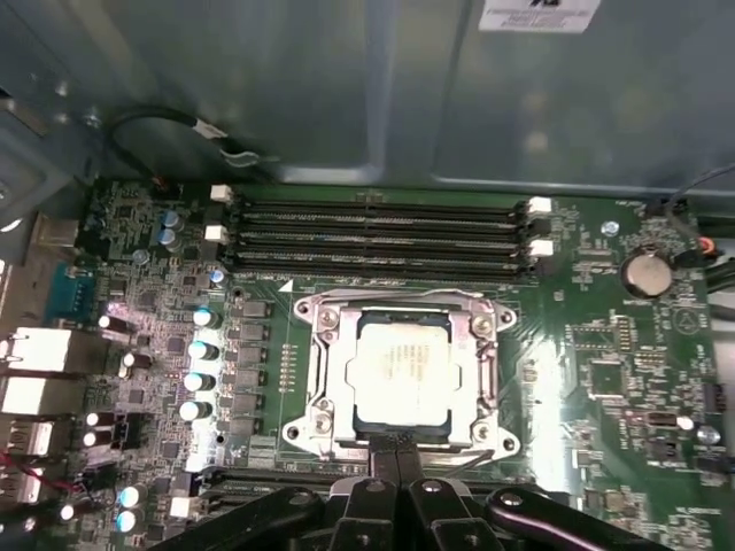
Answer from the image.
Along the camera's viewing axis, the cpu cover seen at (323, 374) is 201 millimeters out.
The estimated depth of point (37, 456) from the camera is 185 millimeters.
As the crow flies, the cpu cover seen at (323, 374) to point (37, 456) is 121 millimeters.
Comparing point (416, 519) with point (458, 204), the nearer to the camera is point (416, 519).
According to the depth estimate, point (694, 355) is 206 millimeters from the camera.
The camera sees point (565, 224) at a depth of 223 millimeters.
